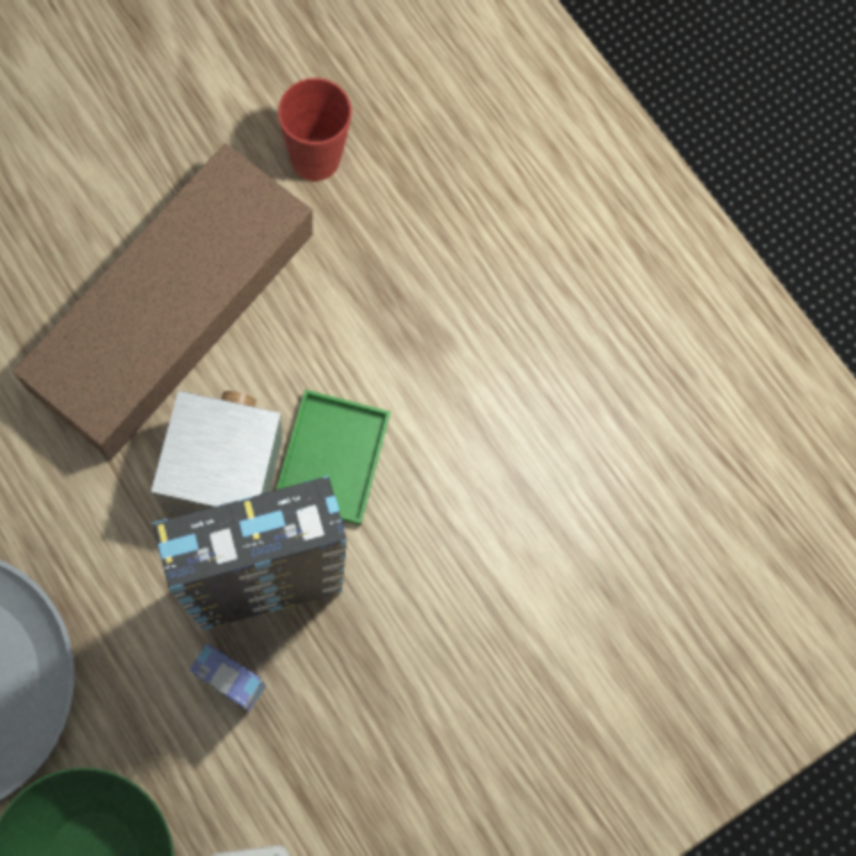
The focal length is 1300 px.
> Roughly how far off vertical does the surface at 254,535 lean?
90°
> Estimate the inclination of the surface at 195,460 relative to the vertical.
90°
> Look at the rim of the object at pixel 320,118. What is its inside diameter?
5 cm
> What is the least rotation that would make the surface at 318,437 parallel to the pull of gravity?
90°
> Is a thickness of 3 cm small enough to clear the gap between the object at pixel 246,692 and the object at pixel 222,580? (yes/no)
no
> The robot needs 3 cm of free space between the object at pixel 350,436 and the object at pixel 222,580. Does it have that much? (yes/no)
no
